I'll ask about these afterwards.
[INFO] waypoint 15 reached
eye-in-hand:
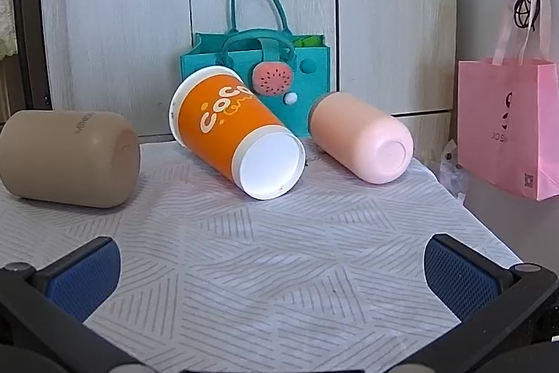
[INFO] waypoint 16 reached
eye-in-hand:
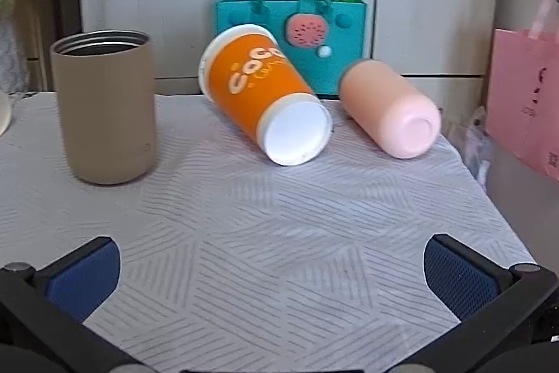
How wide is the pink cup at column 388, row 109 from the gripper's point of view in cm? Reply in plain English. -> For the pink cup at column 388, row 109, the width is 5.8 cm.
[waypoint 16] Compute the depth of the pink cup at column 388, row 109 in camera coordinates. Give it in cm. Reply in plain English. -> The pink cup at column 388, row 109 lies at roughly 37.9 cm from the camera.
